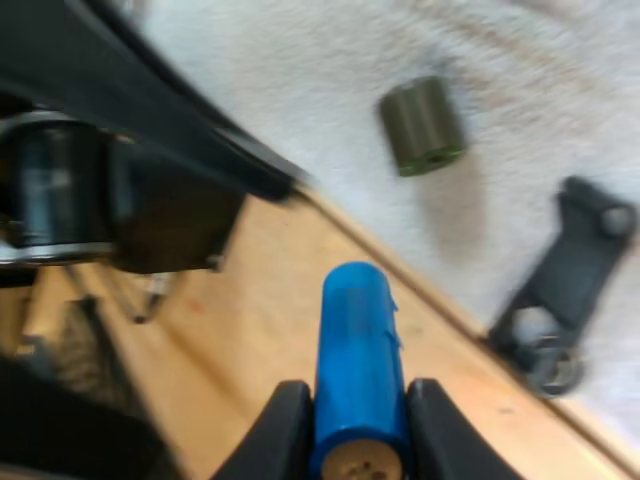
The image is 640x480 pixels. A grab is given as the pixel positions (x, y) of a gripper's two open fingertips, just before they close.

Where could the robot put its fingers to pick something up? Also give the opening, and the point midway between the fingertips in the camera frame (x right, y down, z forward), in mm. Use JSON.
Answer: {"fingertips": [[380, 157], [492, 99]], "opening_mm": 76, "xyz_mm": [58, -66, 338]}

